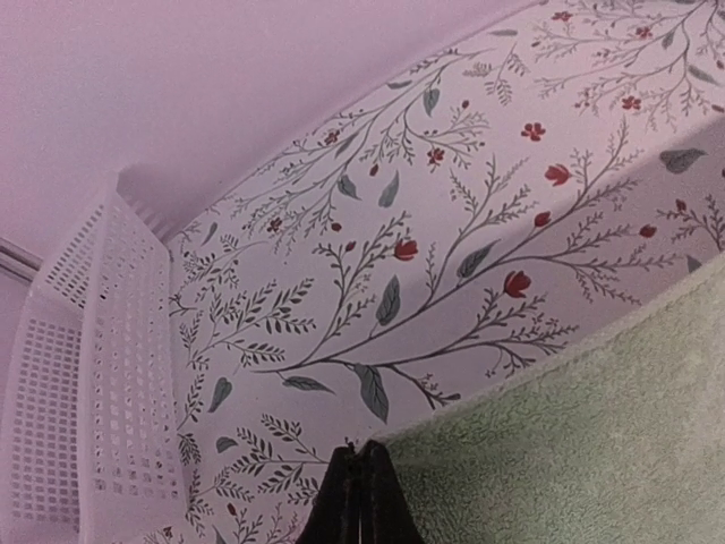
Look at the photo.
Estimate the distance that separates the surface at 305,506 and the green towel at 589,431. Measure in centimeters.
I get 16.2 cm.
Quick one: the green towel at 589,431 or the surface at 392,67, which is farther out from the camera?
Farther: the surface at 392,67
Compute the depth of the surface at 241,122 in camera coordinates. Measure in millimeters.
Looks like 346 mm.
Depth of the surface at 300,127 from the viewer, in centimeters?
The depth is 36.3 cm.
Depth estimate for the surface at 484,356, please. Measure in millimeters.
Maybe 188 mm.
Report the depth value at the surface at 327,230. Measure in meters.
Close to 0.282 m.
